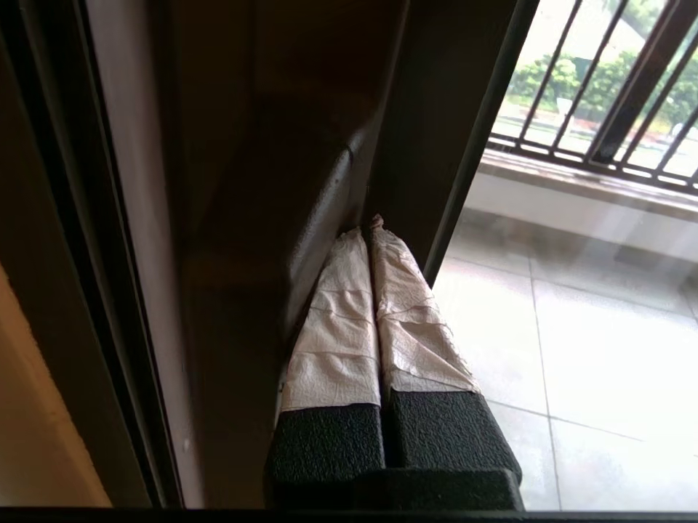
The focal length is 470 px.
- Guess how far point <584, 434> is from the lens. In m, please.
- approximately 1.324 metres
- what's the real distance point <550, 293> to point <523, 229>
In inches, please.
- approximately 11.9 inches
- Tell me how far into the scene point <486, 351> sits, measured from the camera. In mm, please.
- approximately 1490 millimetres
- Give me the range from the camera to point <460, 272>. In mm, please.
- approximately 1745 millimetres
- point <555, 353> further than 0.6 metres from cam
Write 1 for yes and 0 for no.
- 1
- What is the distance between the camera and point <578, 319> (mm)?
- approximately 1644 millimetres
